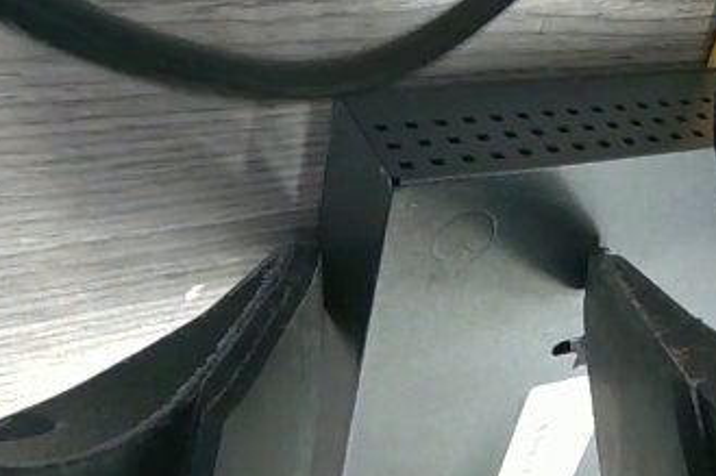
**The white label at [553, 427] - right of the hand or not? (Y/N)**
Y

